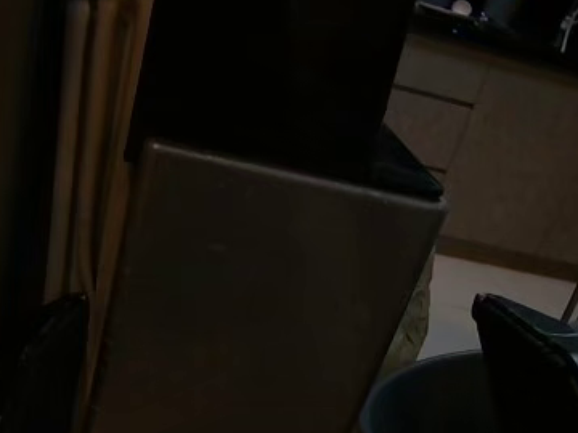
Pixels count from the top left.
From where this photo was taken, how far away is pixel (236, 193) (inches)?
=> 3.6 in
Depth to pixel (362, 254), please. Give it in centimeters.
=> 9.7 cm
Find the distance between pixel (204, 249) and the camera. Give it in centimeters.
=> 9.5 cm
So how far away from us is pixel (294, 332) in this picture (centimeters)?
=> 10.3 cm
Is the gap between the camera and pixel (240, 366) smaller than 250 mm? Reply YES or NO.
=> YES
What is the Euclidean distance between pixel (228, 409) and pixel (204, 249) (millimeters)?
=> 32 mm
